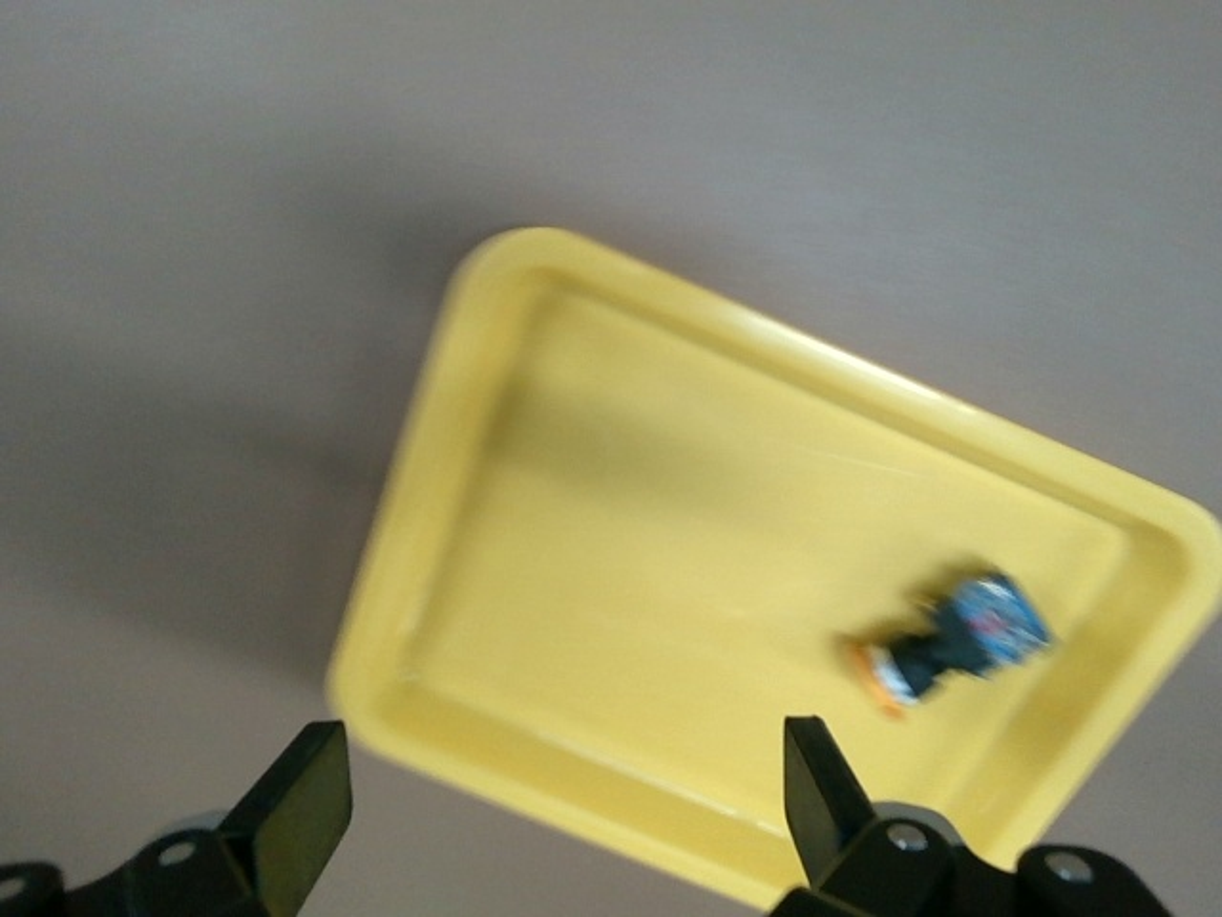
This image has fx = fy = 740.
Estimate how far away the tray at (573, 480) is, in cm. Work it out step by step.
Actual size ≈ 33.4 cm
Edges: (395, 460), (1097, 761)
Apparent size = sqrt((1097 - 395)^2 + (761 - 460)^2) = 764 px
Depth = focal length * actual size / apparent size = 740 * 33.4 / 764 = 32.4 cm
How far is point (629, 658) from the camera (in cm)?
36.1
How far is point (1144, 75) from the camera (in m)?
0.269
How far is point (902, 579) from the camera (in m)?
0.336
